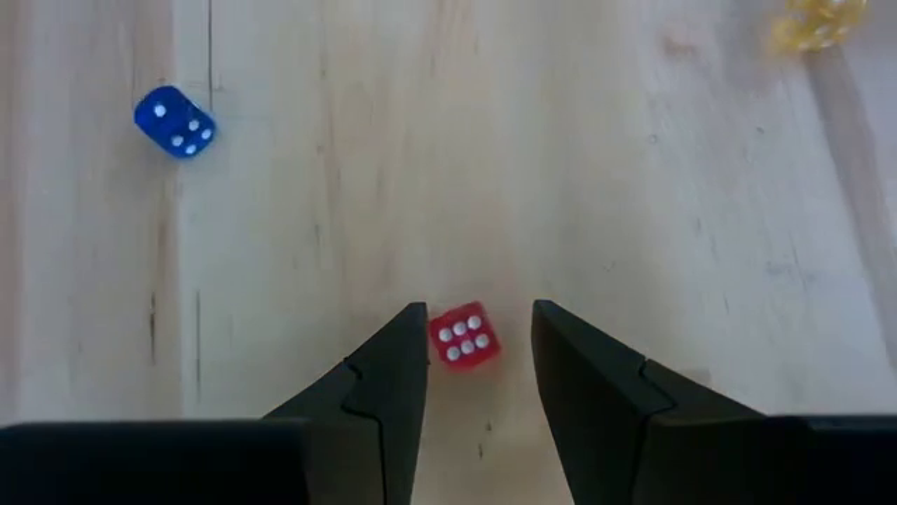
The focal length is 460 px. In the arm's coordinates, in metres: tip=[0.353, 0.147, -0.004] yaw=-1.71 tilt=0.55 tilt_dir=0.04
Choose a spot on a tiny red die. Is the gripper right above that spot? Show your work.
Tiny red die: pixel (464, 337)
Where the gripper would land: (491, 330)
Offset right in the picture: about -0.007 m
Offset up in the picture: about -0.001 m
Picture right, in the arm's axes = (cos(yaw), sin(yaw)) = (cos(-1.71), sin(-1.71)) = (-0.139, -0.990)
Picture up, in the arm's axes = (-sin(yaw), cos(yaw)) = (0.990, -0.139)
Move = offset right * picture right + offset up * picture up = -0.007 * (-0.139, -0.990) + (-0.001) * (0.990, -0.139) = (0.000, 0.007) m
Goal = tip + move = (0.353, 0.147) + (0.000, 0.007) = (0.353, 0.154) m
Distance to move = sqrt(0.000^2 + 0.007^2) = 0.007 m
Lined up (within 0.02 m)? 0.007 < 0.02, so yes
